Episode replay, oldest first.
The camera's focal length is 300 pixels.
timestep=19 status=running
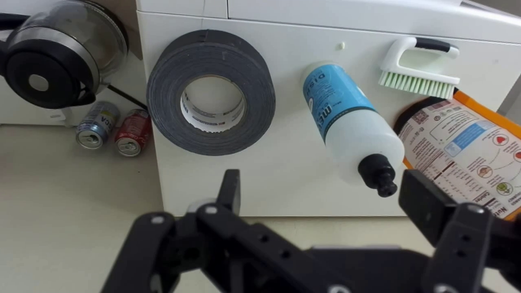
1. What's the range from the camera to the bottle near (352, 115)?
10.8 in or so.
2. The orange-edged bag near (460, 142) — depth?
Looks like 14.7 in.
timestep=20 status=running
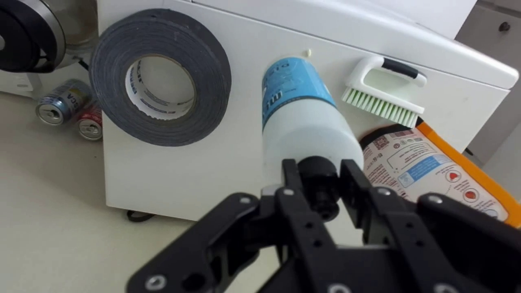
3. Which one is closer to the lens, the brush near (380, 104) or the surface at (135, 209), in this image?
Going with the brush near (380, 104).
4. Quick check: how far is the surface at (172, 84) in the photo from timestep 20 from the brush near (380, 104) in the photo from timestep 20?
Best guess: 10.3 in.
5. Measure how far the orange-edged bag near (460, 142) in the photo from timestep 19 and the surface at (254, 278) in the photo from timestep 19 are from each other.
Roughly 14.7 in in a straight line.
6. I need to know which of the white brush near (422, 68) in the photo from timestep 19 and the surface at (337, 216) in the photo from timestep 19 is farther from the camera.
That's the surface at (337, 216) in the photo from timestep 19.
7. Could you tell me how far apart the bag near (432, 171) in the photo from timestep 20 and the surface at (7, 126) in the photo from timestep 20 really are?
Just about 30.8 in.
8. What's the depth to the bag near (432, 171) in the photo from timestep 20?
About 13.5 in from the camera.
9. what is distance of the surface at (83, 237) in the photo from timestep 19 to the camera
I'd estimate 20.6 in.
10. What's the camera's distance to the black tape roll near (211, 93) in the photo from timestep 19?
It's about 15.8 in away.
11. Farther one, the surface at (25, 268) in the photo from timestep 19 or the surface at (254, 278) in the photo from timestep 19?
the surface at (25, 268) in the photo from timestep 19
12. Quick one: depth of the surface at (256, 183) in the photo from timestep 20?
It's 18.7 in away.
